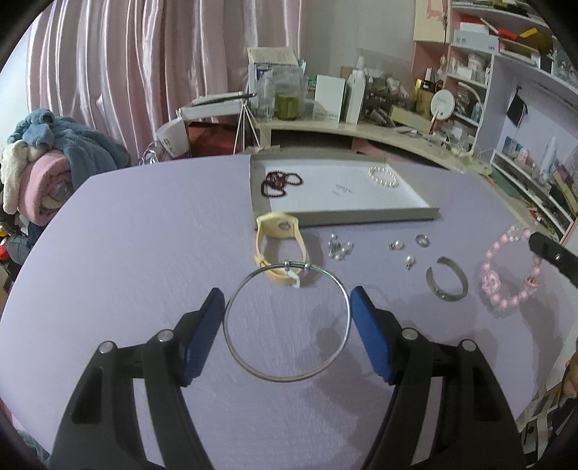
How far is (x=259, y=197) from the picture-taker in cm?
32.8

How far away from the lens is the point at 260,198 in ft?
1.071

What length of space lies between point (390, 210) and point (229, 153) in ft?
1.933

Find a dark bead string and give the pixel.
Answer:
(280, 182)

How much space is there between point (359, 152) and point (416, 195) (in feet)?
1.740

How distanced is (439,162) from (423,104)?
524 mm

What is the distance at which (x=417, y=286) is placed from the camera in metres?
0.223

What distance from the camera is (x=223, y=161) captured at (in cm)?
43.0

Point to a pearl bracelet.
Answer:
[383,177]

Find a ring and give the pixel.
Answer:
(422, 239)

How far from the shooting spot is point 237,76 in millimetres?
826

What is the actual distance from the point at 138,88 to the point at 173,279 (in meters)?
1.050

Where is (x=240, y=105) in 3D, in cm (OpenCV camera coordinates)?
(-15.0, -40.6, 59.4)

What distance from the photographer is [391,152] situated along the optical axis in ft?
2.445

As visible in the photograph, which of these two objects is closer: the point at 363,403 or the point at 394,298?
the point at 363,403

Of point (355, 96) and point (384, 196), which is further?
point (355, 96)

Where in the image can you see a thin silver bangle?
[287,323]

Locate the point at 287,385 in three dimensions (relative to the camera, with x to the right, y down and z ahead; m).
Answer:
(-0.001, 0.119, 0.148)

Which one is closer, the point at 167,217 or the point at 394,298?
the point at 394,298

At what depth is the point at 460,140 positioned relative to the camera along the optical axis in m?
0.763

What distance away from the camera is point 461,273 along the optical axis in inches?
9.29
